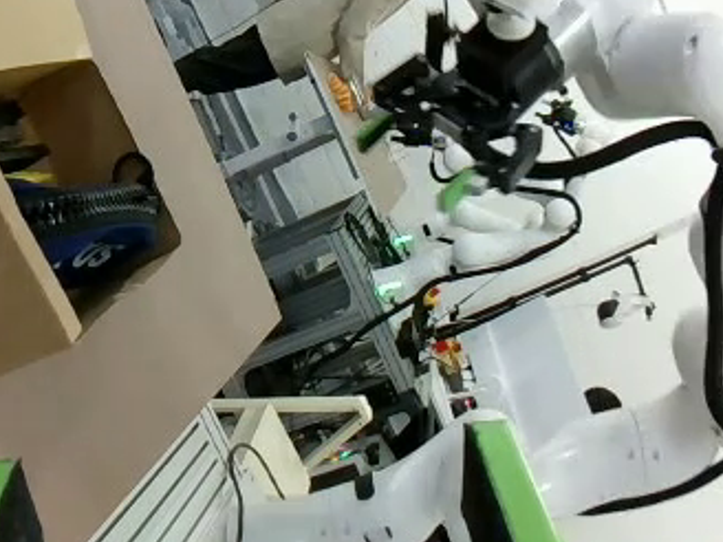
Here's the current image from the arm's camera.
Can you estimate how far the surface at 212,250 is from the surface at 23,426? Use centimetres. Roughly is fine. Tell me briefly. Straight line: 50 centimeters.
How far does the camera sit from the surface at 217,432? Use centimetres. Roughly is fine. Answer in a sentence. That's 111 centimeters.
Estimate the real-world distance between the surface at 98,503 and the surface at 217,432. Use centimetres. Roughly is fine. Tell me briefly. 56 centimeters or so.
